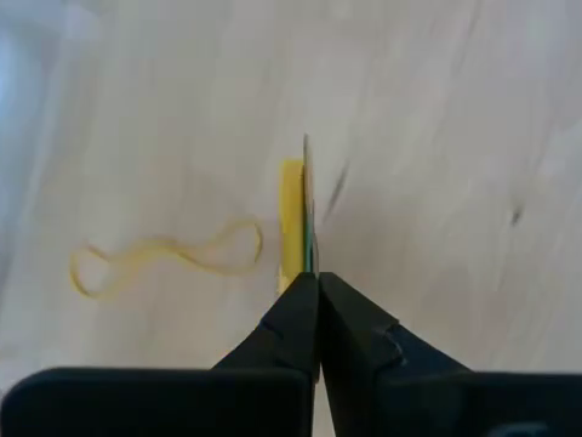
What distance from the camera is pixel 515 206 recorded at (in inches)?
7.60

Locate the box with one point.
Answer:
(294,213)

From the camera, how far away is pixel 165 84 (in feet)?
0.854

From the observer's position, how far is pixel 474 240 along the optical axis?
199 mm

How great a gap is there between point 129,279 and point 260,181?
0.118 metres

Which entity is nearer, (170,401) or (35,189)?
(170,401)

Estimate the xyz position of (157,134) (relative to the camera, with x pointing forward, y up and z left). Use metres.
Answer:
(0.262, 0.057, 0.091)

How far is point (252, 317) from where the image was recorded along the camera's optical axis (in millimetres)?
237

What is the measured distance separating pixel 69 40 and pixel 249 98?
0.532 ft

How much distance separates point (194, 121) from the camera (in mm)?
253

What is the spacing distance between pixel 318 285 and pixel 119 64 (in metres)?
0.253

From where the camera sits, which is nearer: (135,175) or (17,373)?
(135,175)

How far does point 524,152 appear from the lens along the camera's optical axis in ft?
0.631

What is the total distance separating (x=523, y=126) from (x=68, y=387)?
21.5 centimetres

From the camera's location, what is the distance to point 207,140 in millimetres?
249

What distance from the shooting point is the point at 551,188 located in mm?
188

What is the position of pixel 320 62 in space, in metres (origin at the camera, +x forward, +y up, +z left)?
(0.226, 0.089, -0.017)
